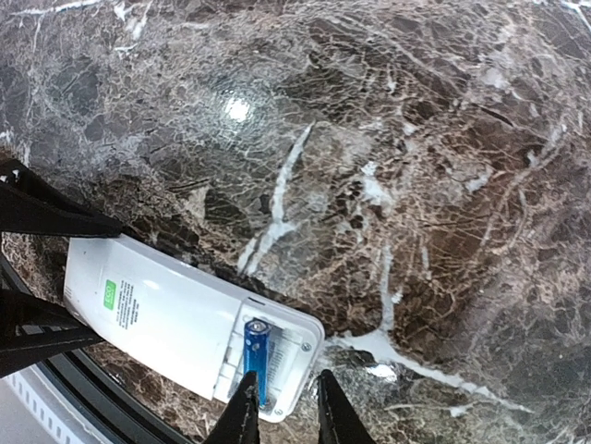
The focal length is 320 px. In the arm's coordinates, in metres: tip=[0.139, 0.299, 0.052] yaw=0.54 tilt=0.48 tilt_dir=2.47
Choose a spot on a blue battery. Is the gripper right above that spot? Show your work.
Blue battery: pixel (257, 330)
Where the gripper would land: (301, 350)
Error right in the picture ≈ -0.016 m
Error up in the picture ≈ 0.011 m
Picture right, in the arm's axes = (cos(yaw), sin(yaw)) = (cos(0.54), sin(0.54)) = (0.858, 0.514)
Picture up, in the arm's axes = (-sin(yaw), cos(yaw)) = (-0.514, 0.858)
Move = error right × picture right + error up × picture up = -0.016 × (0.858, 0.514) + 0.011 × (-0.514, 0.858) = (-0.019, 0.001) m
New position = tip + move = (0.139, 0.299) + (-0.019, 0.001) = (0.120, 0.300) m
Length of the move = √((-0.019)² + 0.001²) = 0.019 m
Lined up (within 0.02 m)? 0.019 < 0.02, so yes
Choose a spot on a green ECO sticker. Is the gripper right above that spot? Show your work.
Green ECO sticker: pixel (112, 287)
Where the gripper would land: (301, 350)
Error right in the picture ≈ -0.089 m
Error up in the picture ≈ 0.022 m
Picture right, in the arm's axes = (cos(yaw), sin(yaw)) = (cos(0.54), sin(0.54)) = (0.858, 0.514)
Picture up, in the arm's axes = (-sin(yaw), cos(yaw)) = (-0.514, 0.858)
Move = error right × picture right + error up × picture up = -0.089 × (0.858, 0.514) + 0.022 × (-0.514, 0.858) = (-0.088, -0.027) m
New position = tip + move = (0.139, 0.299) + (-0.088, -0.027) = (0.051, 0.272) m
Length of the move = √((-0.088)² + (-0.027)²) = 0.092 m
Lined up (within 0.02 m)? 0.092 ≥ 0.02, so no
